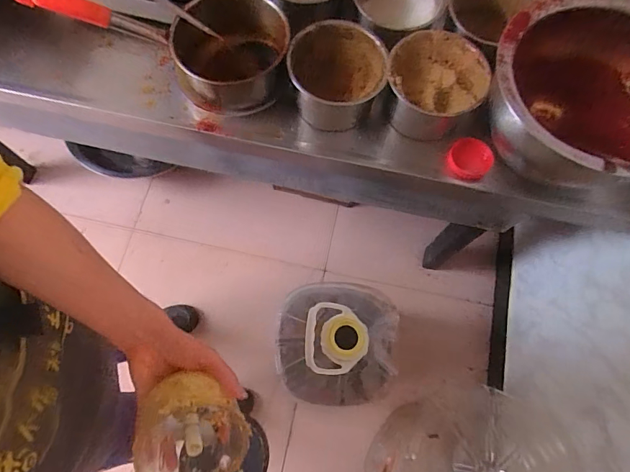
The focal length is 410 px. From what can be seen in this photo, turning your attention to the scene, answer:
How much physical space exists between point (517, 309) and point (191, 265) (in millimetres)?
918

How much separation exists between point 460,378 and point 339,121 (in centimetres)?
75.9

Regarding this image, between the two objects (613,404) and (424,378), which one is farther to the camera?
(424,378)

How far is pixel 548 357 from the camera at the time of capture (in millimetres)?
870

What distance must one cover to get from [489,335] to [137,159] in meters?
1.179

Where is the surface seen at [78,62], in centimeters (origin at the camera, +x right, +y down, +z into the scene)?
(-42.7, -31.4, 73.4)

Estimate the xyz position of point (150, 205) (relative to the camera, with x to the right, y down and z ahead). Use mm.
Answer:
(-517, -96, 1275)

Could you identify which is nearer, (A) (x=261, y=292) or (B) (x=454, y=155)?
(B) (x=454, y=155)

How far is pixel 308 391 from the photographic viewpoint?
80.9 cm

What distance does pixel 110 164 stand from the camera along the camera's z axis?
121.6cm

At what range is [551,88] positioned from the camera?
674 mm

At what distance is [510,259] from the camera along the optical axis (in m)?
1.086

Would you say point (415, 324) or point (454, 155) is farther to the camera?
point (415, 324)

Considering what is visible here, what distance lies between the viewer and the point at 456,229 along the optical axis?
3.274ft

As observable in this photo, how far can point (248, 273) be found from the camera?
4.088 ft

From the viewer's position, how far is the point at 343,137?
66.5 cm

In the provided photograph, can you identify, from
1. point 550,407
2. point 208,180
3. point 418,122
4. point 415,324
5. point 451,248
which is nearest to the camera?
point 418,122

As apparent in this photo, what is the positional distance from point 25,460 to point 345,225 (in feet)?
3.145

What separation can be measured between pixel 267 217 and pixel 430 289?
53.7 cm

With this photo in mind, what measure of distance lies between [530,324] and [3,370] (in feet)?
3.222

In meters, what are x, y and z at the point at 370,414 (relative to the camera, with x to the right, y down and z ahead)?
(0.149, 0.481, 1.093)

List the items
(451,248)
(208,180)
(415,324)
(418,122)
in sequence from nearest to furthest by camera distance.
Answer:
1. (418,122)
2. (451,248)
3. (415,324)
4. (208,180)

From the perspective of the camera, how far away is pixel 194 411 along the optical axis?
16.23 inches
